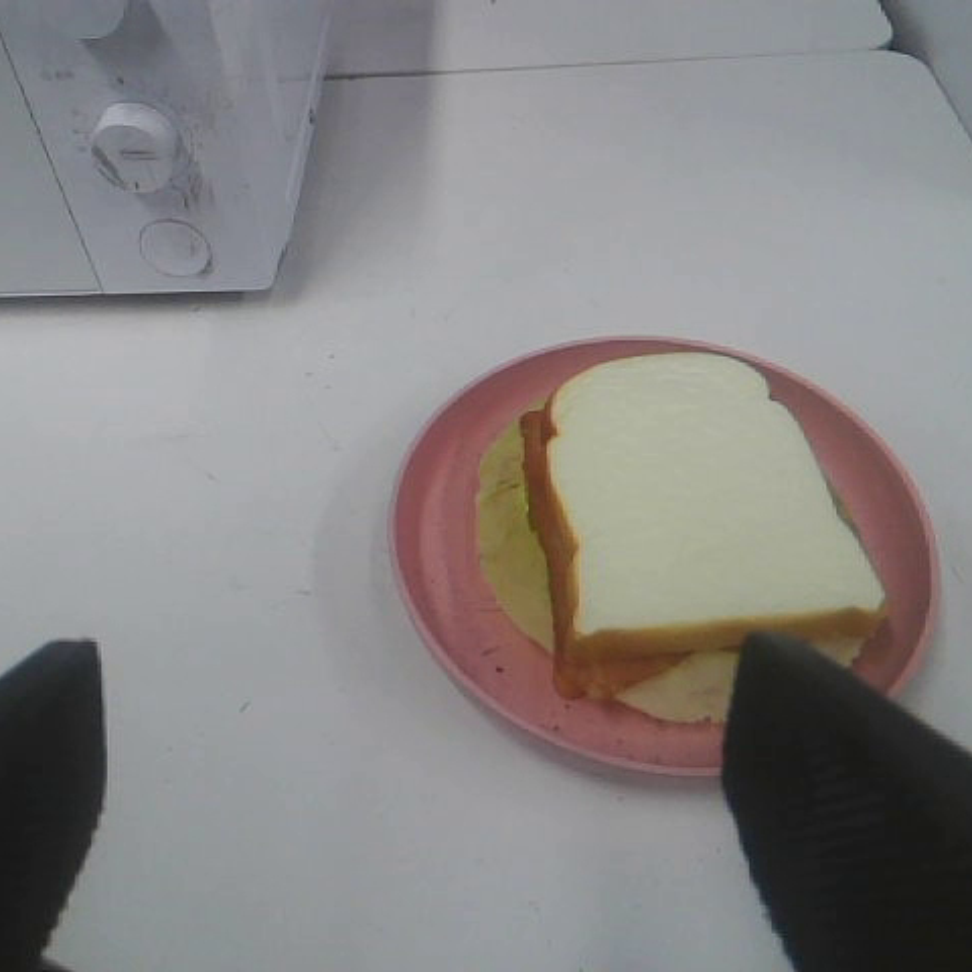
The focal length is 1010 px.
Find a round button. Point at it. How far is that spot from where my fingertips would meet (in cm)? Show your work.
Where the fingertips would meet: pixel (416, 709), depth ~ 12.0 cm
Round button: pixel (175, 248), depth ~ 51.0 cm
Ahead = object depth - fingertip depth = 51.0 - 12.0 = 39.0 cm
Right of the fingertips ~ -12.1 cm
Down from the fingertips ~ -13.2 cm
Straight-line distance = sqrt(ahead**2 + right**2 + down**2) = sqrt(39.0**2 + (-12.1)**2 + (-13.2)**2) = 42.9 cm
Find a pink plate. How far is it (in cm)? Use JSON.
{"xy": [484, 653], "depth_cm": 39.5}
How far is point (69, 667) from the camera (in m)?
0.107
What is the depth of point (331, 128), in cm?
65.8
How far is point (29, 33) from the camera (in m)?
0.429
